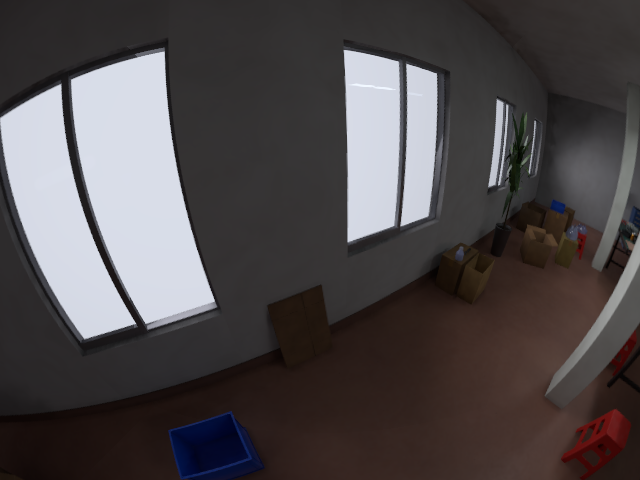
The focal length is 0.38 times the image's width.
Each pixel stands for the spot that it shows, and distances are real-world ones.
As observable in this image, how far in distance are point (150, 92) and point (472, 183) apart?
3.00 metres

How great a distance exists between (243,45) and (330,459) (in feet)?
7.26

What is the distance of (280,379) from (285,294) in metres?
0.67

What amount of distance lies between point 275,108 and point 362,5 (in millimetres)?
899

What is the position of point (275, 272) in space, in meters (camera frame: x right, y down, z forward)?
(-0.263, 0.192, 1.432)

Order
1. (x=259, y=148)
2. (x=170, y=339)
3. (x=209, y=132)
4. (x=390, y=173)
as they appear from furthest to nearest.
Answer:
(x=390, y=173) > (x=170, y=339) > (x=259, y=148) > (x=209, y=132)

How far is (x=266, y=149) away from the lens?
1118 millimetres

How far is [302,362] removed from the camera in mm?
1708

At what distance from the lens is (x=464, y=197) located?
2309 millimetres

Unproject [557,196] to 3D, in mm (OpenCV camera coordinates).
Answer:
(6119, -1121, 4162)

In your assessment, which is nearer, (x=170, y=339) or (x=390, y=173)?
(x=170, y=339)

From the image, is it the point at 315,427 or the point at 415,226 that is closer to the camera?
the point at 315,427

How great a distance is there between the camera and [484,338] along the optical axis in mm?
1694

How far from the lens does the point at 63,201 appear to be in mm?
946

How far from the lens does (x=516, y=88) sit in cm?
230.4

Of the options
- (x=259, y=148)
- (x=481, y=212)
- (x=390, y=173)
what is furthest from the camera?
(x=481, y=212)

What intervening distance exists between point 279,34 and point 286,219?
985 mm

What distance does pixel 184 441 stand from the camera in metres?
0.97

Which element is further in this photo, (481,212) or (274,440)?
(481,212)

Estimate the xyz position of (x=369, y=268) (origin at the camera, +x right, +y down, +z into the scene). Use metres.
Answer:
(0.384, 0.221, 1.875)

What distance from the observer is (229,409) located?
1.33 meters

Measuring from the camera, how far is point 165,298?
1599mm

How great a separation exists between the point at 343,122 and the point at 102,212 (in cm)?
161.1
